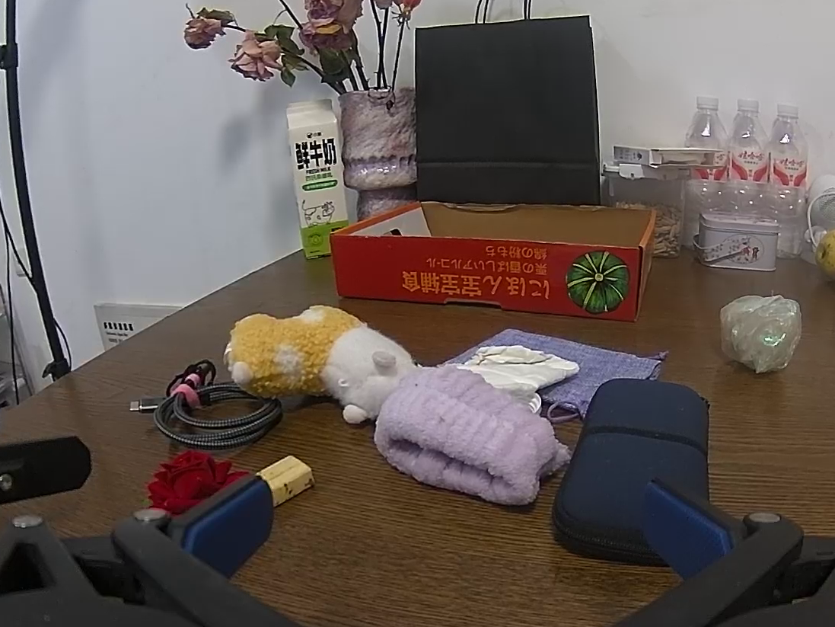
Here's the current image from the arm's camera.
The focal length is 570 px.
The red cardboard box at <523, 257> stays where it is. Does the yellow-white plush toy need to be moved left or right to reach it?
(A) left (B) right
Answer:
(B)
Quick check: is the lilac towel at <447, 429> more than 0.1 m wide?
(A) No (B) Yes
Answer:
(A)
In the wrist camera image, does the yellow-white plush toy need to be moved right or left to be at the lilac towel at <447, 429>?
(A) left (B) right
Answer:
(B)
State whether the red cardboard box at <523, 257> lies to the right or left of the small wooden block at <290, 477> as seen in the image.
(A) right (B) left
Answer:
(A)
If the robot picked up the red cardboard box at <523, 257> and set it down at the small wooden block at <290, 477>, would the object move farther from the camera or closer to the camera?
(A) closer (B) farther
Answer:
(A)
Relative to the red cardboard box at <523, 257>, is the purple cloth at <569, 398> up or down in the image?
(A) down (B) up
Answer:
(A)
